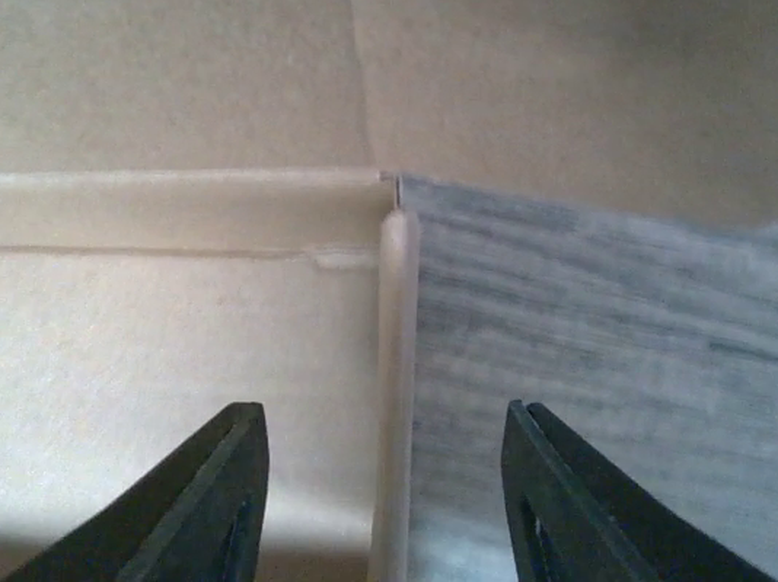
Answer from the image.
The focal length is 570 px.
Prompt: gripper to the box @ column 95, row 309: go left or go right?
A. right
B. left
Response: B

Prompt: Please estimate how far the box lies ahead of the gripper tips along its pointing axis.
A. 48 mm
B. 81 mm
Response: A

